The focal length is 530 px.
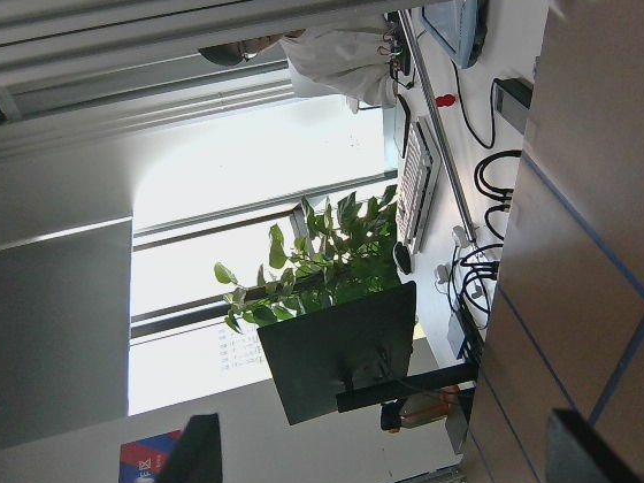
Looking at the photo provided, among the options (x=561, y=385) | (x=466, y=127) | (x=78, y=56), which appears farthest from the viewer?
(x=466, y=127)

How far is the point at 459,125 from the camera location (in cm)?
96.5

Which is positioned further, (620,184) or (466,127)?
(466,127)

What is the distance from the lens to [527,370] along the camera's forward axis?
29.98 inches

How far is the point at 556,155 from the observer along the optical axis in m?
0.552

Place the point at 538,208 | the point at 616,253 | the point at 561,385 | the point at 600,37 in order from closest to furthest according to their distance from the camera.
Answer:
the point at 600,37, the point at 616,253, the point at 538,208, the point at 561,385

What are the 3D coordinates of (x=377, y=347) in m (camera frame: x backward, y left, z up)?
(-1.138, -0.119, -0.226)

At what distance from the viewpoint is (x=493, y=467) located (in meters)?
1.024

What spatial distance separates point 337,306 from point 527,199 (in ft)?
1.500

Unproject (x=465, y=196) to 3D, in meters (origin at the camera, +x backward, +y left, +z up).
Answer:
(-0.984, -0.266, 0.084)

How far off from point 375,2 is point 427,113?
0.731 metres

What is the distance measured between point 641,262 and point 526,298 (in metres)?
0.253

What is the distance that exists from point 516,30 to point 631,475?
2.325ft

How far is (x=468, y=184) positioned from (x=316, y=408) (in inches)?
25.62

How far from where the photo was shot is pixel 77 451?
2637 mm

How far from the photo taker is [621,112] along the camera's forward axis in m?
0.438

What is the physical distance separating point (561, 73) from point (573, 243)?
6.97 inches

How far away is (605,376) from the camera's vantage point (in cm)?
56.4

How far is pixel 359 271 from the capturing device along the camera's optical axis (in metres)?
3.068

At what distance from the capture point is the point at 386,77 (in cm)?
162.3

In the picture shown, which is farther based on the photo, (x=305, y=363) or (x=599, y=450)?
(x=305, y=363)

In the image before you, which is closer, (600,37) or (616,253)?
(600,37)

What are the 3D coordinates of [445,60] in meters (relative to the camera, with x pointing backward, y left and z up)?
(-0.959, -0.225, 0.329)
